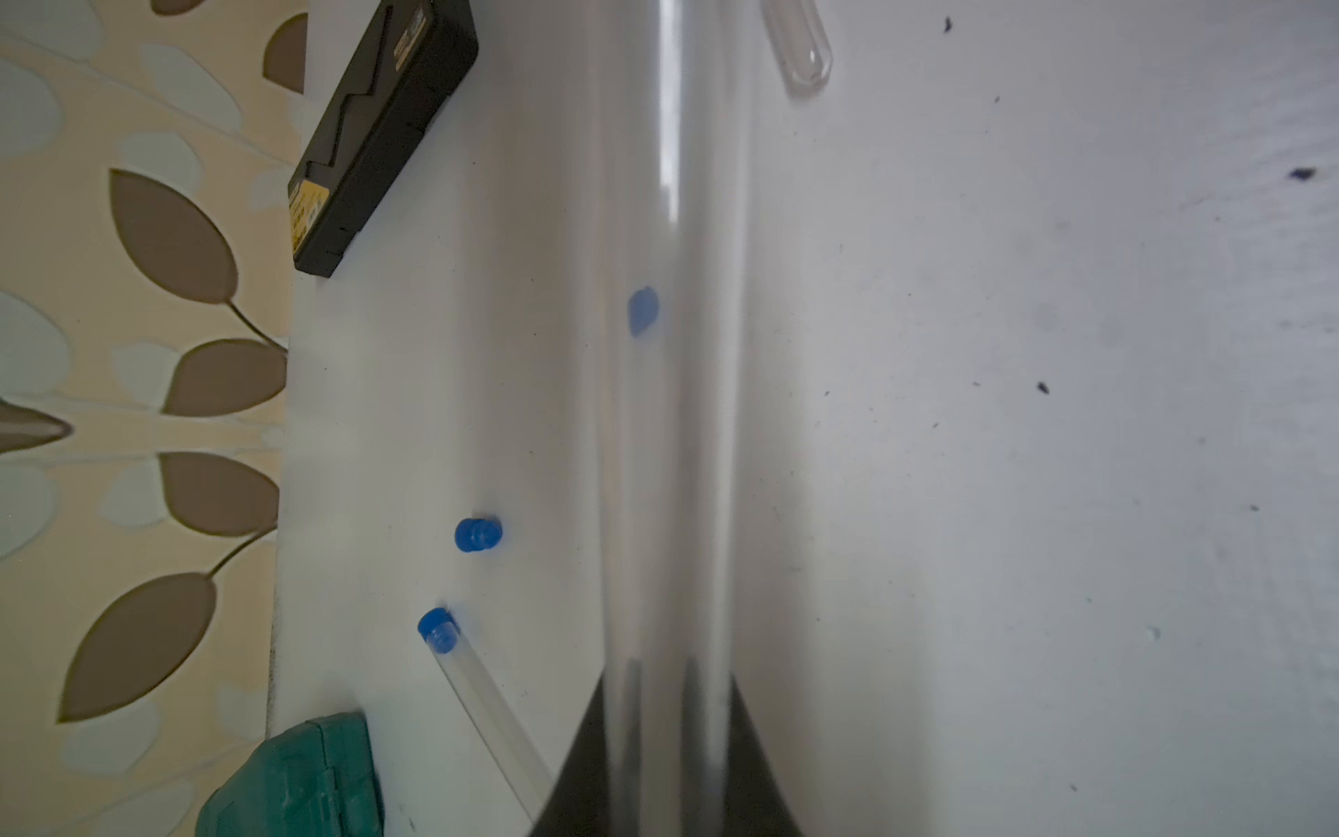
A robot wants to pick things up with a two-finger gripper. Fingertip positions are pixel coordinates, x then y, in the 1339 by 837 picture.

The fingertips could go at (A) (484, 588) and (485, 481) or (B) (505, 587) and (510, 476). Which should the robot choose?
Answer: A

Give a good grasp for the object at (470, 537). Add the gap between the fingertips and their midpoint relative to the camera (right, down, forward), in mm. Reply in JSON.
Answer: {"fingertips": [[483, 495], [488, 573]], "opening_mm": 38, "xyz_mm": [-95, 57, 244]}

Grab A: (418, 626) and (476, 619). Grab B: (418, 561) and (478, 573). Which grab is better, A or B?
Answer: A

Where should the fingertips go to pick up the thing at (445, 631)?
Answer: [[434, 585], [461, 680]]

